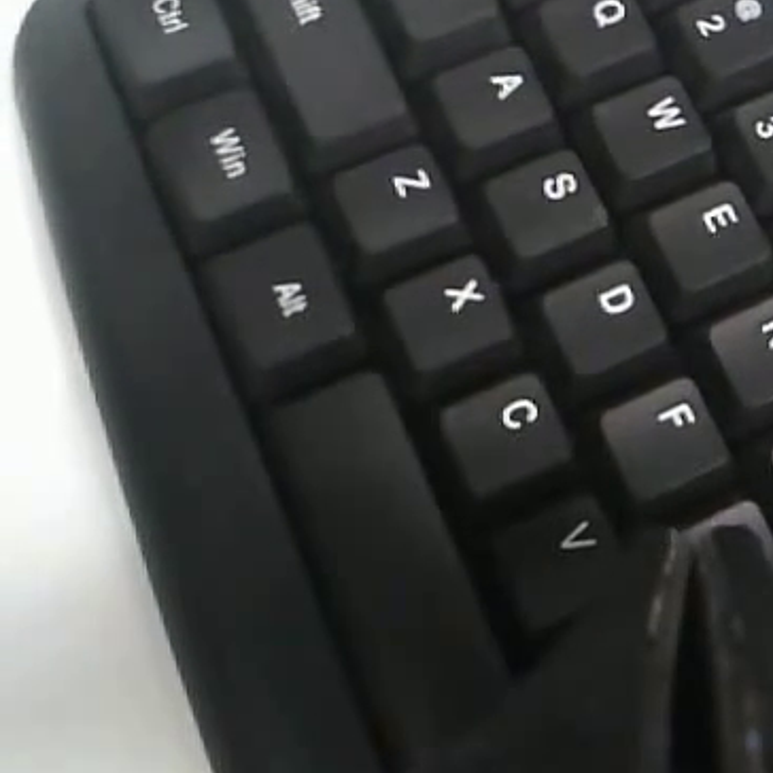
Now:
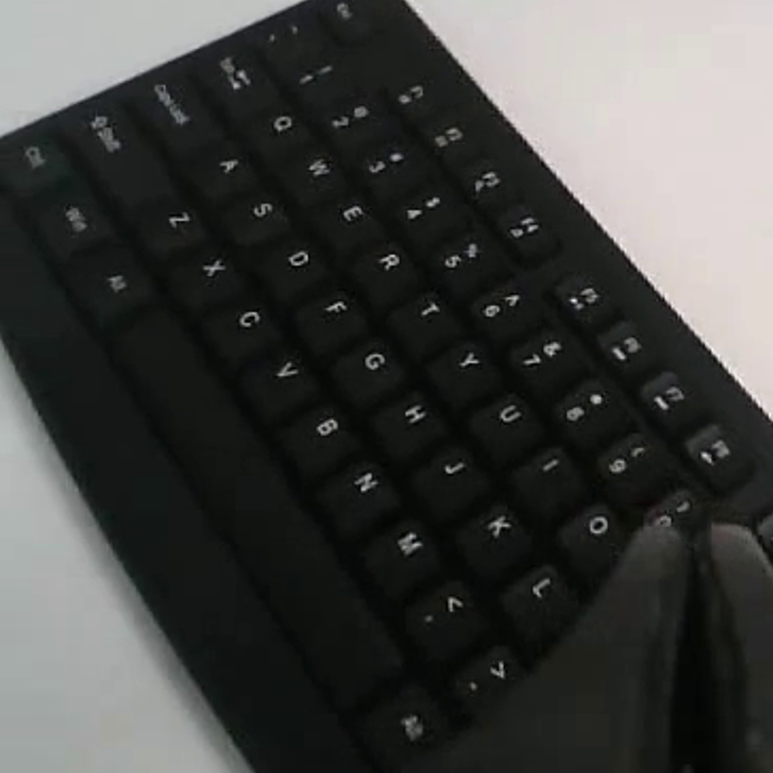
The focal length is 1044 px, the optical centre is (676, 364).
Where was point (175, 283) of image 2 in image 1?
[391, 313]
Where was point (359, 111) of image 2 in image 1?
[746, 4]
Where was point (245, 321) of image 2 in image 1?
[508, 414]
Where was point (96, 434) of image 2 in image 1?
[225, 595]
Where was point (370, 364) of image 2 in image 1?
hidden
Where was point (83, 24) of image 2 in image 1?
out of view
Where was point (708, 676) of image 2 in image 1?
on the gripper
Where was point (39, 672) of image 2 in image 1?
out of view
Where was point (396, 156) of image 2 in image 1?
out of view
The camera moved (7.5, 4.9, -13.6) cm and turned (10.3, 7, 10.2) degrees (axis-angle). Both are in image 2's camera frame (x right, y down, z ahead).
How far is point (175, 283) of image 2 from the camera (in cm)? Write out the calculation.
Same point in image 1: (391, 313)
Lens distortion: small
With the camera's turn undone = (391, 313) rotated by (-10.3, -7, -10.2) degrees = (257, 569)
Shift in y = 569 - 283 = 286 px
Pixels from centre = 569 - 364 = 205 px
Depth = (focal length * move down - pixels from centre * move ahead) / shift = (1044 * 4.9 - 205 * (-13.6)) / 286 = (5115.6 - (-2788)) / 286 = 7903.6 / 286 = 27.6 cm
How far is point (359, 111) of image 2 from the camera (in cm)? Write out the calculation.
Same point in image 1: (746, 4)
Lens distortion: small
With the camera's turn undone = (746, 4) rotated by (-10.3, -7, -10.2) degrees = (572, 207)
Shift in x = 572 - 359 = 213 px
Pixels from centre = 572 - 676 = -104 px
Depth = (focal length * move right - pixels from centre * move ahead) / shift = (1044 * 7.5 - (-104) * (-13.6)) / 213 = (7830 - 1414.4) / 213 = 6415.6 / 213 = 30.1 cm
